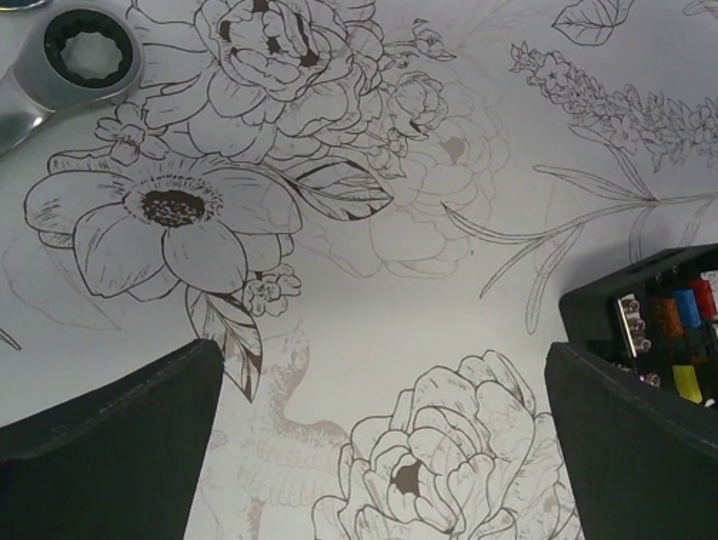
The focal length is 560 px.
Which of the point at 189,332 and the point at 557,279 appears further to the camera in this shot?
the point at 557,279

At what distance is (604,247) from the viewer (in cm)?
29.1

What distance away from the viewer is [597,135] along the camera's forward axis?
29.2cm

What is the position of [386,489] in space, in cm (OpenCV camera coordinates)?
(1.2, 9.8, 24.6)

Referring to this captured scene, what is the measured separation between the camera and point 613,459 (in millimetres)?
104

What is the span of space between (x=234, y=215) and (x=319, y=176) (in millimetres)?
40

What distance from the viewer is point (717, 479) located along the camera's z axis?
7.0 cm

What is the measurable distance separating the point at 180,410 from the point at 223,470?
115mm

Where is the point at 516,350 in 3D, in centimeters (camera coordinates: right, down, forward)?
(7.7, 4.0, 27.0)

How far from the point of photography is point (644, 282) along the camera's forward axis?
266 millimetres

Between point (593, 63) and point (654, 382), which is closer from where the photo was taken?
point (654, 382)

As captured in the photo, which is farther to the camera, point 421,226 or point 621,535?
point 421,226

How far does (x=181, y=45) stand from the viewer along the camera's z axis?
22.8 centimetres

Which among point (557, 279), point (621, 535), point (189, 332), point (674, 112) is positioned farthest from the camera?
point (674, 112)

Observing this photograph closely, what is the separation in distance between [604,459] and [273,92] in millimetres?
192

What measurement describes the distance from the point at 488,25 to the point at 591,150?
0.276 ft

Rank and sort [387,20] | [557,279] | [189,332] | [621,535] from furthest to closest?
[557,279] → [387,20] → [189,332] → [621,535]

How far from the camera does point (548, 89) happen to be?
0.284m

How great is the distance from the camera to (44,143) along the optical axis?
0.211 m

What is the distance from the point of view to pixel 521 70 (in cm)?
27.9

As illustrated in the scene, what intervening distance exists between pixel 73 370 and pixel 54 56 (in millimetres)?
113

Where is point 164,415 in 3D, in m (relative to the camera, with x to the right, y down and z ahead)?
(-0.039, 0.029, 0.114)

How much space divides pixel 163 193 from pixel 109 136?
28 mm
